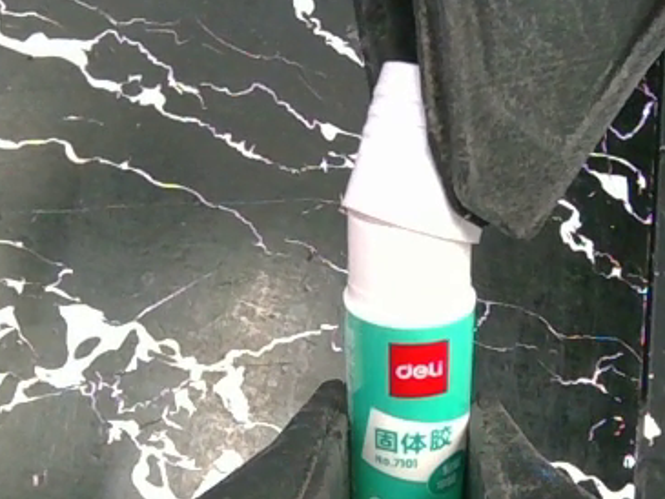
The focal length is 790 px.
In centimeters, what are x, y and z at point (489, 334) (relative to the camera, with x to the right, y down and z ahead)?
(6.7, 3.6, 32.8)

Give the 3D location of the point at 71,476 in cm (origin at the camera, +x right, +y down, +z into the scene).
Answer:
(-8.0, 7.0, 24.8)

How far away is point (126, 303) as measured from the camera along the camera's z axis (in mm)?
271

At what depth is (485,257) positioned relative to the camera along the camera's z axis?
33.9 centimetres

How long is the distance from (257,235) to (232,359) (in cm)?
4.8

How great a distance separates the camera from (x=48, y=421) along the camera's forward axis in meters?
0.251

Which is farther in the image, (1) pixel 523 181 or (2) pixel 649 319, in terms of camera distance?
(2) pixel 649 319

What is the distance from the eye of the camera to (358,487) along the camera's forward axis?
0.407ft

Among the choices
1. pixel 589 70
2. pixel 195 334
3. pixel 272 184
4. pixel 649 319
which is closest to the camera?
pixel 589 70

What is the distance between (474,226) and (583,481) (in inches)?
10.28

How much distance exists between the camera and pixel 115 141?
0.286 m

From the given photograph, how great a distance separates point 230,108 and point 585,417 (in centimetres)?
19.9

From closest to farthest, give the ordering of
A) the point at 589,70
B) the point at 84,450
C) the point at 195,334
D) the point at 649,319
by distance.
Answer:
the point at 589,70 → the point at 84,450 → the point at 195,334 → the point at 649,319

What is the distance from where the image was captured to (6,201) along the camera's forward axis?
0.266 metres

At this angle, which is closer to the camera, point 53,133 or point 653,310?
point 53,133

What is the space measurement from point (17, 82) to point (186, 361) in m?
0.108

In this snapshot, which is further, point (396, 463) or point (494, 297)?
point (494, 297)

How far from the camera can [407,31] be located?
106 mm

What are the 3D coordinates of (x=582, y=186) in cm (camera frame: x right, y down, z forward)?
(12.2, -3.1, 37.5)

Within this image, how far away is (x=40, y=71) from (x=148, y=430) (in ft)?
0.415

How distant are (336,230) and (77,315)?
3.98 inches

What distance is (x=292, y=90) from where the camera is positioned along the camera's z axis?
1.057 feet

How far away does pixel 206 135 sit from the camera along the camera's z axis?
0.301m
